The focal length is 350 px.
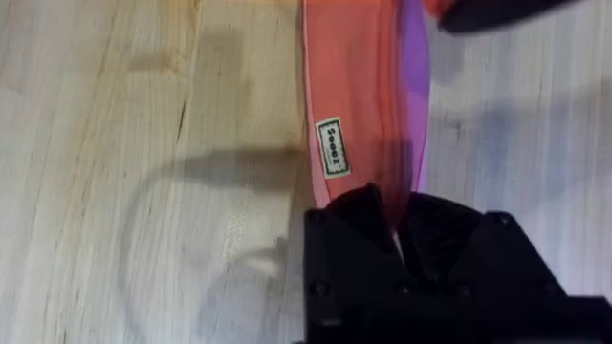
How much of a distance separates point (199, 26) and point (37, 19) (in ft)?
0.394

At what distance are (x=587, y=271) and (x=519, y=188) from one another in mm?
79

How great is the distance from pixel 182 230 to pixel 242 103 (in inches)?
4.07

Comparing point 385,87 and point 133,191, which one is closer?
point 385,87

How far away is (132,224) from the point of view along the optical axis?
251mm

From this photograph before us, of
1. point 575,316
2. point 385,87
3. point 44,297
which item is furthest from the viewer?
point 44,297

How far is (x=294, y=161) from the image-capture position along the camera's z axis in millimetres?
260

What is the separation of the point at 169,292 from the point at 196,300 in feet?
0.065

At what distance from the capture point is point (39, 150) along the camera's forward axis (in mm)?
253

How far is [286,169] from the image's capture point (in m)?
0.259

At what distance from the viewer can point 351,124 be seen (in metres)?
0.192

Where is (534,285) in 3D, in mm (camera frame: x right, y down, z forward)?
(80, 38, 120)

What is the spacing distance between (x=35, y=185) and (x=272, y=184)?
0.555ft

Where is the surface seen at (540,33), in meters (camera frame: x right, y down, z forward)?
(0.190, -0.114, 0.279)

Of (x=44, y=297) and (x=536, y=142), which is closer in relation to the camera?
(x=44, y=297)

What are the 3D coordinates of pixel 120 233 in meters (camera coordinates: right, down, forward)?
(-0.131, 0.041, 0.250)

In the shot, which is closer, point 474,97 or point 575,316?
point 575,316

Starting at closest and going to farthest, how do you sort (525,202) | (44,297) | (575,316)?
(575,316), (44,297), (525,202)

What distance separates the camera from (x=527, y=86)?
10.79 inches

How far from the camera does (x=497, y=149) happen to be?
0.268 m

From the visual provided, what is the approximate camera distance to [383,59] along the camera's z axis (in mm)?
174

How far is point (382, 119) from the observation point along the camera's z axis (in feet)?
0.575

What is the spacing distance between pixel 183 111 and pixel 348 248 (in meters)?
0.179
